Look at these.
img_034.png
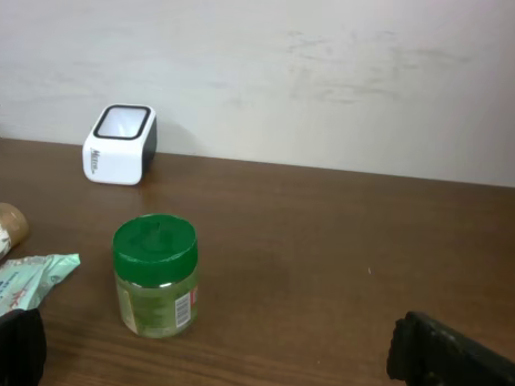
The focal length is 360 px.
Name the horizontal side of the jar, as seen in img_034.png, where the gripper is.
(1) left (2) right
2
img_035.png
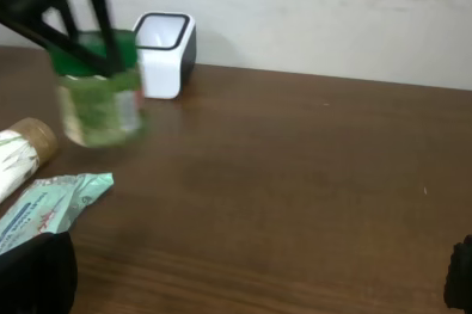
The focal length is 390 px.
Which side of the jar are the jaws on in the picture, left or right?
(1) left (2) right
2
